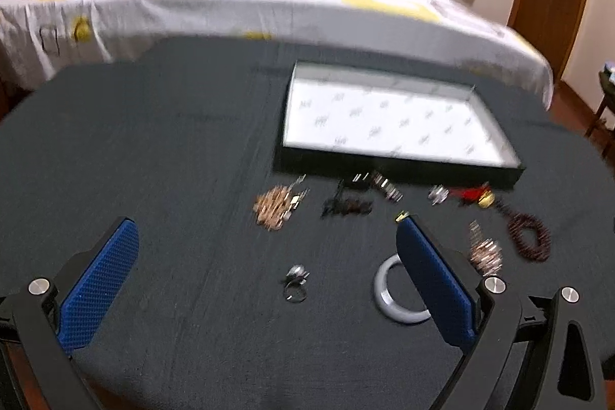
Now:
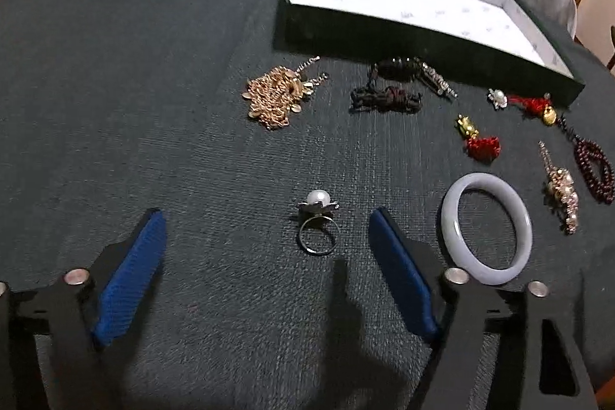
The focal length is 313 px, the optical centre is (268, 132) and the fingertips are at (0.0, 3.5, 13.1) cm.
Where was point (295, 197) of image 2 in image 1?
[284, 270]
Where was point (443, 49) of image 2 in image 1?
[395, 165]
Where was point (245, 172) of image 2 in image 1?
[255, 256]
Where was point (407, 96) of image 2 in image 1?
[362, 203]
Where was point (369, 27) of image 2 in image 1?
[340, 156]
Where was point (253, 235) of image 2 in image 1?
[258, 291]
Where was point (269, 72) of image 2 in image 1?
[270, 191]
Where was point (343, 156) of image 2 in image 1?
[314, 246]
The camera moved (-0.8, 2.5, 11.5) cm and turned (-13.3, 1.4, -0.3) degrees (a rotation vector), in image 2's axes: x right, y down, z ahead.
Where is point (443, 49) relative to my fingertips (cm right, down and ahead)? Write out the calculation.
Same point in image 1: (395, 165)
Lens distortion: too large to triangulate
Depth by eye ≈ 21.2 cm
Right of the camera ≈ 13.7 cm
Down from the camera ≈ -6.5 cm
Offset = (right, down, depth) - fingertips = (13.7, -6.5, 21.2) - (0.0, 3.5, 13.1) = (13.7, -10.0, 8.1) cm
Is that point where the fingertips would close? no
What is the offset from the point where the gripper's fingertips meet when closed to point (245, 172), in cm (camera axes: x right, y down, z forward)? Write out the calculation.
Same point in image 1: (255, 256)
Lens distortion: small
With the camera's turn undone = (255, 256) rotated by (13.3, -1.4, 0.3) degrees = (248, 178)
Parallax in y = 178 - 172 = 6 px, too small to triangulate
Depth by eye ≈ 16.1 cm
Right of the camera = (x - centre x) × depth / focal length = (245 - 268) × 16.1 / 313 = -1.2 cm
Down from the camera = (y - centre y) × depth / focal length = (172 - 132) × 16.1 / 313 = 2.1 cm
Offset = (right, down, depth) - fingertips = (-1.2, 2.1, 16.1) - (0.0, 3.5, 13.1) = (-1.2, -1.4, 3.0) cm
Is that point where the fingertips would close? no
